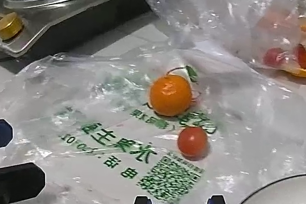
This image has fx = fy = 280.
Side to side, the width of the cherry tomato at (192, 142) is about 1 inch.
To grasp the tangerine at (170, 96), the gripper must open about 2 inches.
